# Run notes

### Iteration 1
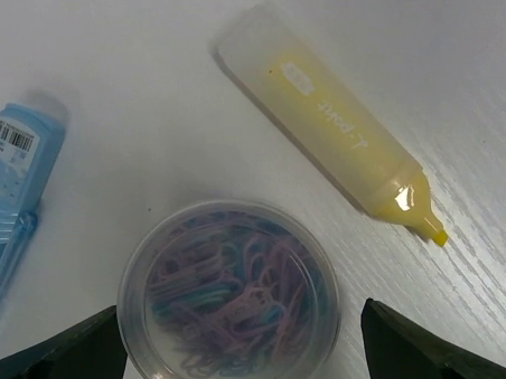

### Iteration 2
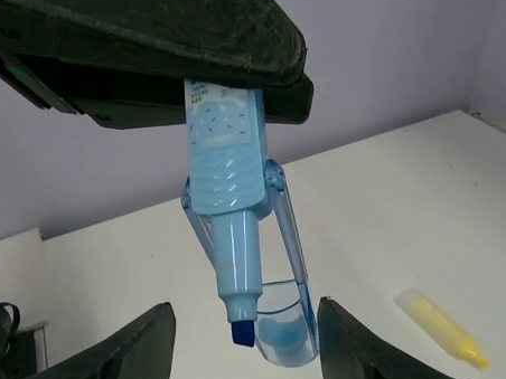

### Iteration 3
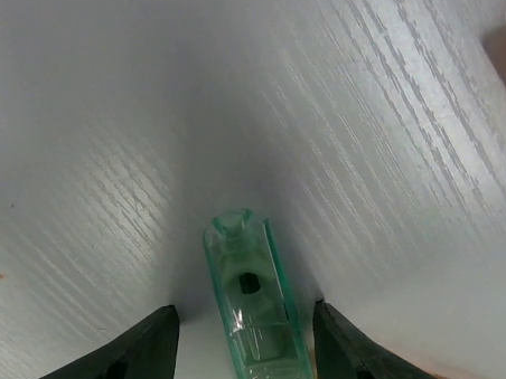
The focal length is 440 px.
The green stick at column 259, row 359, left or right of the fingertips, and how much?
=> right 0.005 meters
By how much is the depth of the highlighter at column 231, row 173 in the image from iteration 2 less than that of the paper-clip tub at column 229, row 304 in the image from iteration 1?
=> 0.023 meters
